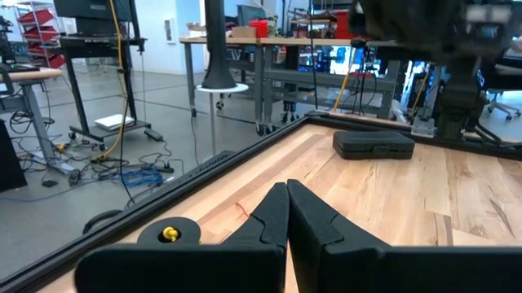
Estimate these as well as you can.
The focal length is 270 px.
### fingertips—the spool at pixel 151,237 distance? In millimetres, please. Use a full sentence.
Measured at the fingertips, my distance to the spool at pixel 151,237 is 232 millimetres.

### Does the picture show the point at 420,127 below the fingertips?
No.

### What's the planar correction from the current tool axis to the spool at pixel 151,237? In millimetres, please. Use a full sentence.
To center the spool at pixel 151,237 on the tool axis, the gripper moves 132 millimetres to the left and 132 millimetres down.

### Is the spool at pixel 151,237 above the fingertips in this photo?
No.

